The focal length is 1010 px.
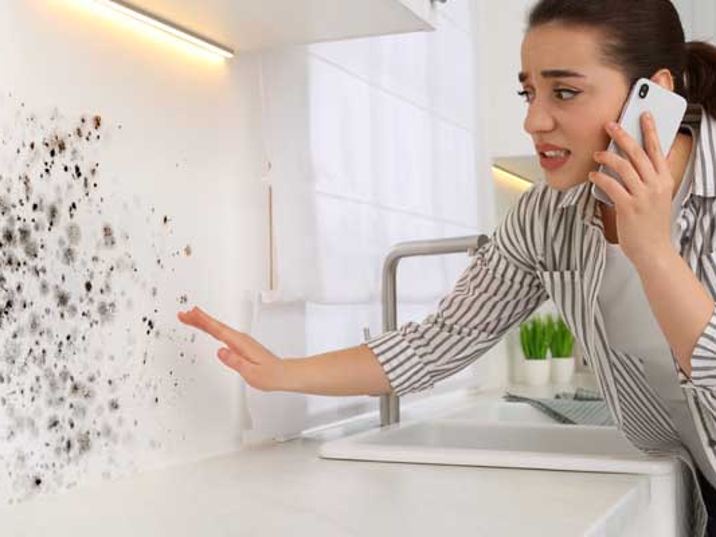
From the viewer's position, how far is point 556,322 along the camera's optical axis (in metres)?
2.94

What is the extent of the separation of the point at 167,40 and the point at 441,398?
1.19 metres

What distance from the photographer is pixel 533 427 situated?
167cm

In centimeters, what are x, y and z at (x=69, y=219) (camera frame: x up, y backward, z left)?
(6, -116, 33)

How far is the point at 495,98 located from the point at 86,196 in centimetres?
160

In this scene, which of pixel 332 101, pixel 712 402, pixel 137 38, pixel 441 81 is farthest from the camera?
pixel 441 81

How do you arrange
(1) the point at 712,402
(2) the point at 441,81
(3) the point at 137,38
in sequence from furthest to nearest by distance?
(2) the point at 441,81
(3) the point at 137,38
(1) the point at 712,402

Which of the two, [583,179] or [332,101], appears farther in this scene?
[332,101]

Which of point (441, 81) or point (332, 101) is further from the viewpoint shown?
point (441, 81)

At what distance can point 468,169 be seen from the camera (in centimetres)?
244

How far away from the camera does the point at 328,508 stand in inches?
40.4

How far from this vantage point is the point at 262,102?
60.4 inches

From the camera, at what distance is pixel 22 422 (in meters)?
1.08

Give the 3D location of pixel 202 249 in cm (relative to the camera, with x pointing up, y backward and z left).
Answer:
(3, -142, 22)

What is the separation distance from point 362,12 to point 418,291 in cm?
85

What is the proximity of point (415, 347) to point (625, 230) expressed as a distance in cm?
45

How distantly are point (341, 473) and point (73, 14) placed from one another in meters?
0.64

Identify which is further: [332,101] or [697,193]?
[332,101]

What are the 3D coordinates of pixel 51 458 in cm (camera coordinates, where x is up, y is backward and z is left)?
(-21, -112, 34)

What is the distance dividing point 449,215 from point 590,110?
1162mm

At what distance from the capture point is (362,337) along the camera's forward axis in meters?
1.85

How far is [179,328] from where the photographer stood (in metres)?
1.36

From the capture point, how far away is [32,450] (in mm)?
1095
